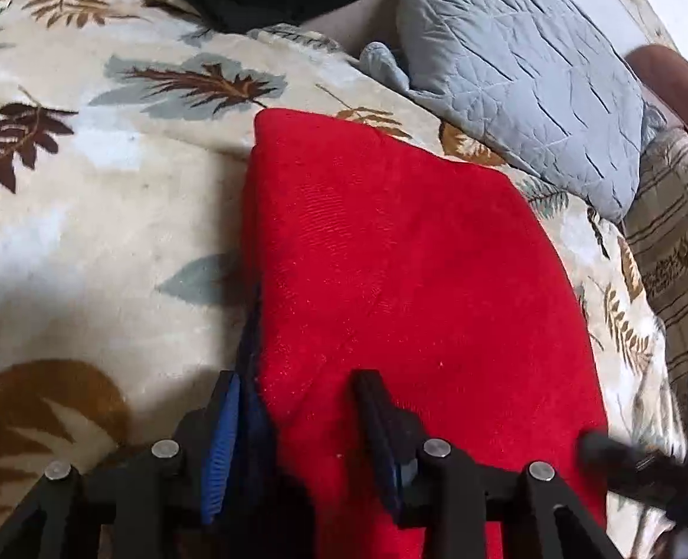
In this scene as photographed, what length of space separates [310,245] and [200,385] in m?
0.065

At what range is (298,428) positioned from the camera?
0.102 m

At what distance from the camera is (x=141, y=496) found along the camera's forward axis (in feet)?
0.185

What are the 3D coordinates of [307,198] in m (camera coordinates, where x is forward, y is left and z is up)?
(0.140, 0.014, 0.032)

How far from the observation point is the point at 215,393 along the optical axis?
101mm

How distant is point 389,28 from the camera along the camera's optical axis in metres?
0.413

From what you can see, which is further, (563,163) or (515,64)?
(563,163)

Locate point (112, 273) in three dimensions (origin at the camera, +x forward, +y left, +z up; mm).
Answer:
(122, 90, 3)

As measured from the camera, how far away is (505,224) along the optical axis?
21.9cm

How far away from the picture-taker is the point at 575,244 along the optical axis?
419 millimetres

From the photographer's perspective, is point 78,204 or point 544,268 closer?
point 78,204

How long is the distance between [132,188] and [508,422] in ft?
0.657

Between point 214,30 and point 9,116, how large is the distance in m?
0.247

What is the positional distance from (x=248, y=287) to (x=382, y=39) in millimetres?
454

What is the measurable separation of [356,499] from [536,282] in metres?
0.161

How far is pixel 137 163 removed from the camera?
157 millimetres

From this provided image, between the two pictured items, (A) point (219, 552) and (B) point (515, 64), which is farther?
(B) point (515, 64)

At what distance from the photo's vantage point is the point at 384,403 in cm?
10.3

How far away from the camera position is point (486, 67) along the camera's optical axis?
33.9 centimetres

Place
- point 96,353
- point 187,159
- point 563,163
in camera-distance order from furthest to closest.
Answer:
point 563,163 > point 187,159 > point 96,353

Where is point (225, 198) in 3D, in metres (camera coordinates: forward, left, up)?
(0.173, 0.059, 0.041)

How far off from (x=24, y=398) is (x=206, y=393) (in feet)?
0.221

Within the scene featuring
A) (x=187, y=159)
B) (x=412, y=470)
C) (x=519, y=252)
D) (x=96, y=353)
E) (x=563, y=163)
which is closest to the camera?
(x=412, y=470)
